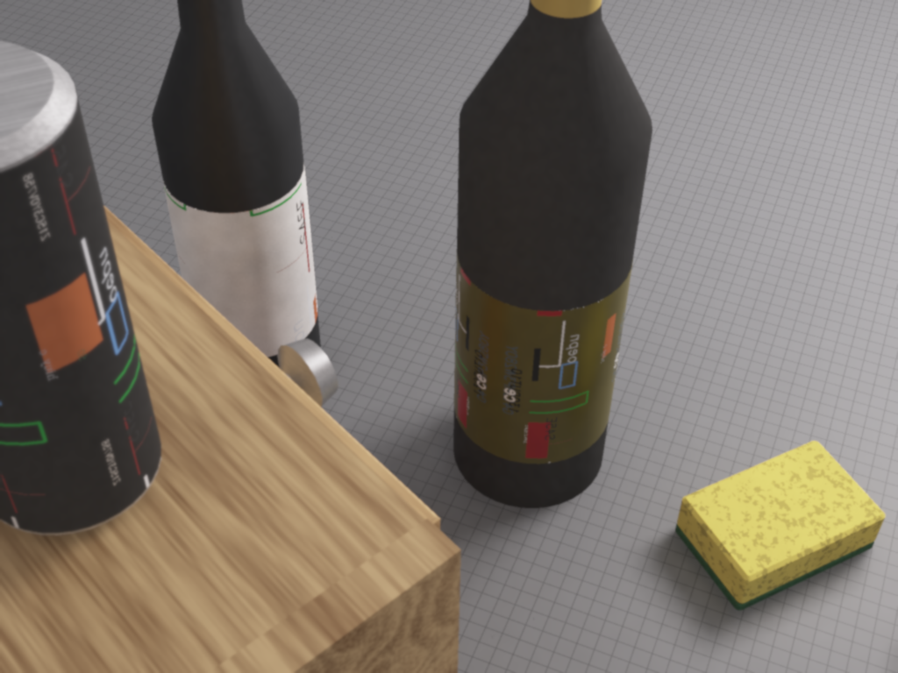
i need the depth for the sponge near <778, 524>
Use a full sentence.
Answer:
From the viewpoint of this photo, the sponge near <778, 524> is 26.0 in away.
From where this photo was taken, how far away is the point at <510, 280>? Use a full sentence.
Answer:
Judging by eye, the point at <510, 280> is 23.0 in from the camera.
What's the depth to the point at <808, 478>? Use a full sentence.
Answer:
The z-distance from the camera to the point at <808, 478> is 26.8 in.
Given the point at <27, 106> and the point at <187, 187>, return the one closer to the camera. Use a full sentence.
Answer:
When the point at <27, 106> and the point at <187, 187> are compared by distance to the camera, the closer is the point at <27, 106>.
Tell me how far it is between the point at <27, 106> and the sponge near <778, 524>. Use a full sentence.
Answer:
The real-world distance between the point at <27, 106> and the sponge near <778, 524> is approximately 19.3 in.
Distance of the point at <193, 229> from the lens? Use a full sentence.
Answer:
The camera is separated from the point at <193, 229> by 26.1 in.
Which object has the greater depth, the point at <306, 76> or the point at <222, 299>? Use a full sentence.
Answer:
For the point at <306, 76> versus the point at <222, 299>, the deeper object is the point at <306, 76>.
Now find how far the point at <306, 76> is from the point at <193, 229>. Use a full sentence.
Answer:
The direct distance between the point at <193, 229> and the point at <306, 76> works out to 14.6 in.
